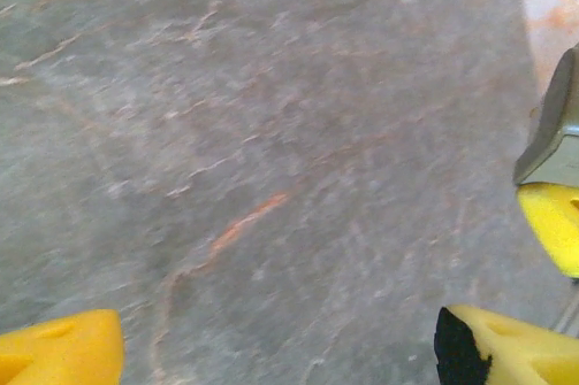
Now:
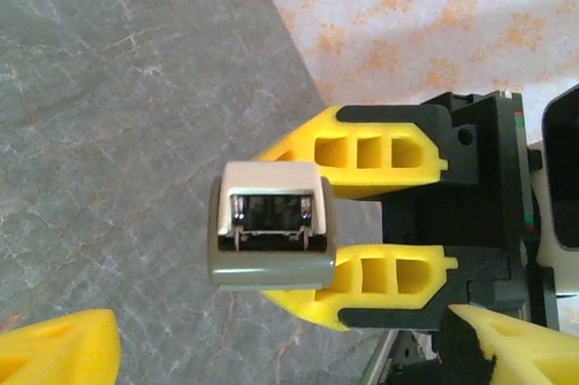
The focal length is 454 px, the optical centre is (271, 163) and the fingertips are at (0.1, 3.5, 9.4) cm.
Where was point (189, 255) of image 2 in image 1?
[405, 195]
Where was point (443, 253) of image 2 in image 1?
out of view
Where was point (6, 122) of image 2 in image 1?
[299, 12]
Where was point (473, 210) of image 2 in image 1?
out of view
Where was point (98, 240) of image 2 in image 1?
[344, 152]
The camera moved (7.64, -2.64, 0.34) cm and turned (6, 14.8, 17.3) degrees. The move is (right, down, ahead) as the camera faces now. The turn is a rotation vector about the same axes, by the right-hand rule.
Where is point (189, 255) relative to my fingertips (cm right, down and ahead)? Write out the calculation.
In image 1: (405, 195)
Lens distortion: small
Corrected for the turn = (405, 195) rotated by (-6, -14.8, -17.3) degrees = (297, 218)
Parallax in x = 297 - 189 = 108 px
Pixels from centre = 297 - 271 = 26 px
Depth = (focal length * move right - pixels from centre * move ahead) / parallax = (454 * 7.64 - 26 * 0.34) / 108 = (3468.56 - 8.84) / 108 = 3459.72 / 108 = 32.0 cm
Right of the camera = (x - centre x) * depth / focal length = (189 - 271) * 32.0 / 454 = -5.8 cm
Down from the camera = (y - centre y) * depth / focal length = (255 - 163) * 32.0 / 454 = 6.5 cm
Offset = (right, down, depth) - fingertips = (-5.8, 6.5, 32.0) - (0.1, 3.5, 9.4) = (-5.9, 3.0, 22.6) cm
Would closing now pinch that exact spot? no
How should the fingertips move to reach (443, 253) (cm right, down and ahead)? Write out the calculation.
In image 1: out of view, so can't triangulate
Depth: about 14.0 cm
Right of the camera = (x - centre x) * depth / focal length = (443 - 271) * 14.0 / 454 = 5.3 cm
Down from the camera = (y - centre y) * depth / focal length = (253 - 163) * 14.0 / 454 = 2.8 cm
Offset = (right, down, depth) - fingertips = (5.3, 2.8, 14.0) - (0.1, 3.5, 9.4) = (5.2, -0.7, 4.6) cm
Would closing now pinch that exact spot? no
